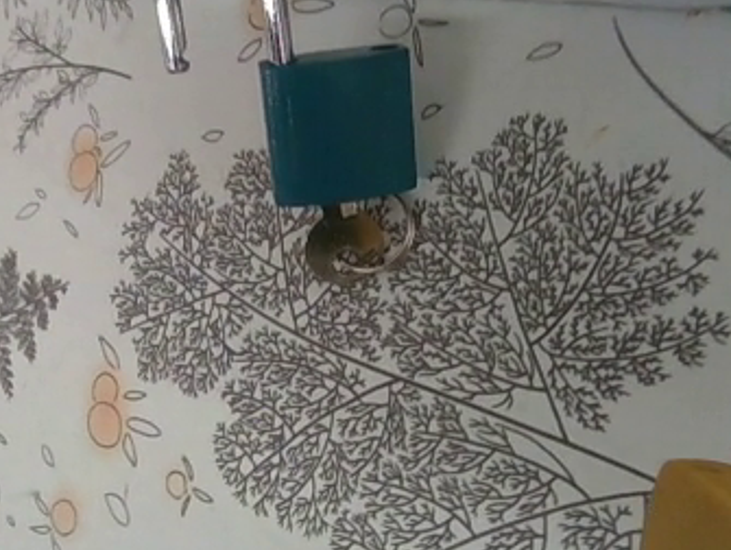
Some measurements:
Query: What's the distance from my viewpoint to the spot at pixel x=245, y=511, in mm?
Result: 166
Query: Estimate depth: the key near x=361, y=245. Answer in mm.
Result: 154
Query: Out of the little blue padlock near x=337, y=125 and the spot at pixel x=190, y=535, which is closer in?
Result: little blue padlock near x=337, y=125
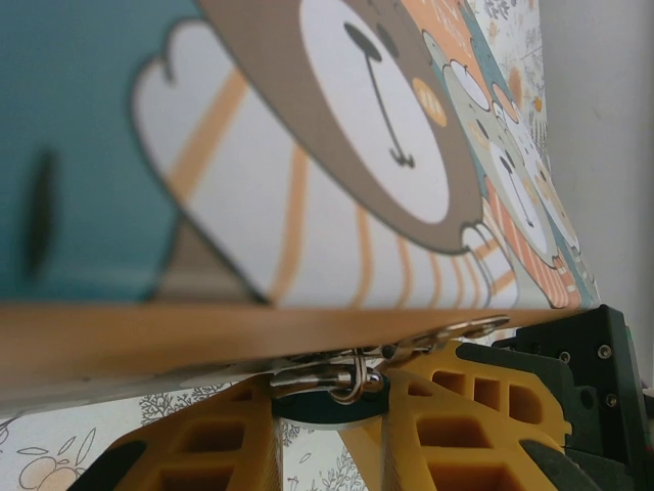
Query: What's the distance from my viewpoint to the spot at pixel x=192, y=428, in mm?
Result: 70
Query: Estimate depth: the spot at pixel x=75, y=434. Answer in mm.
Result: 118
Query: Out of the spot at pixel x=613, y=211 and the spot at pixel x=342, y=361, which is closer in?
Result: spot at pixel x=342, y=361
